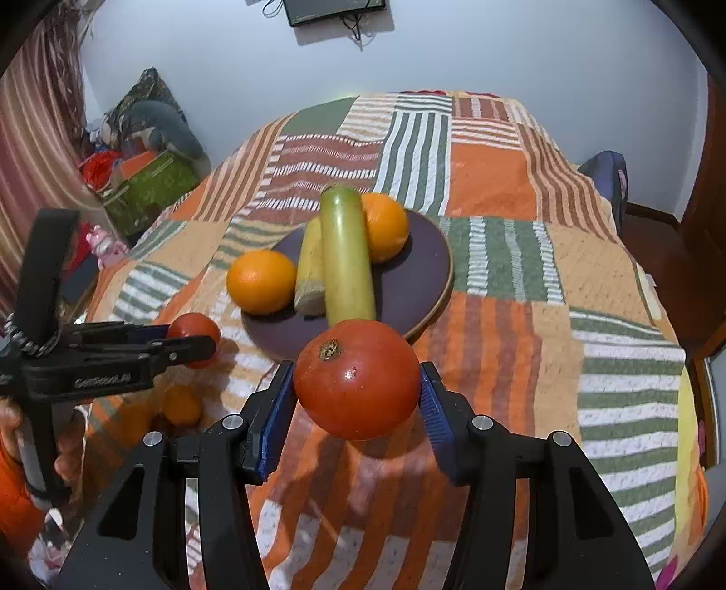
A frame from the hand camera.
<question>If the small orange near (261,279) and the tomato near (356,377) swapped places, would the small orange near (261,279) look bigger to the camera afterward?</question>
<answer>yes</answer>
<question>If the only one of the tomato near (356,377) and the small orange near (261,279) left unmoved is the one nearest the lens, is the tomato near (356,377) left unmoved?</question>
<answer>yes</answer>
